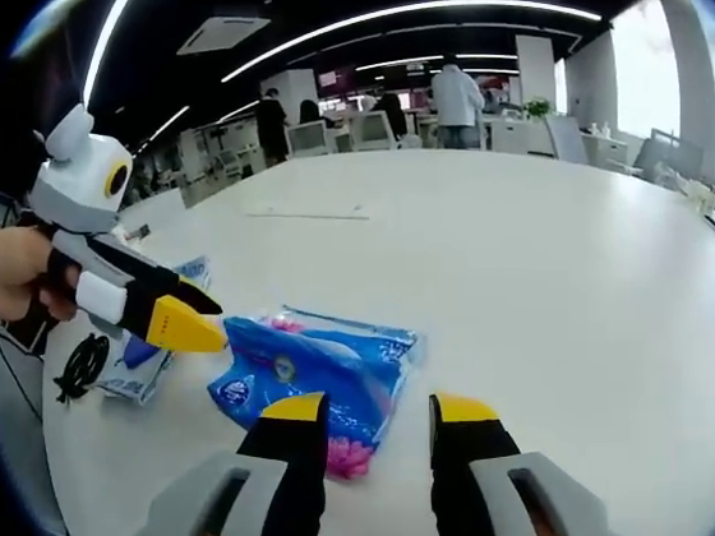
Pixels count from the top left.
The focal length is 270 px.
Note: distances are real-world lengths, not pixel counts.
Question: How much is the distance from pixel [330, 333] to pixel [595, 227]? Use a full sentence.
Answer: From pixel [330, 333] to pixel [595, 227] it is 37.6 centimetres.

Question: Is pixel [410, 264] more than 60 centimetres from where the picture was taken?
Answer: no

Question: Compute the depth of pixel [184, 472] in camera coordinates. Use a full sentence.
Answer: From the viewpoint of this photo, pixel [184, 472] is 11.1 centimetres away.

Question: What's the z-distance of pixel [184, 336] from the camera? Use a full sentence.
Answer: Pixel [184, 336] sits 12.7 centimetres from the camera.

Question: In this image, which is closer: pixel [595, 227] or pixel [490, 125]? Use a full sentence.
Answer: Of pixel [595, 227] and pixel [490, 125], the lower depth value goes to pixel [595, 227].

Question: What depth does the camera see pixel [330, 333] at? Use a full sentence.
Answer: In this image, the depth of pixel [330, 333] is roughly 19.6 centimetres.

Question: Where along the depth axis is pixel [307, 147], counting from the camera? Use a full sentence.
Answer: The estimated depth of pixel [307, 147] from the camera is 270.0 centimetres.

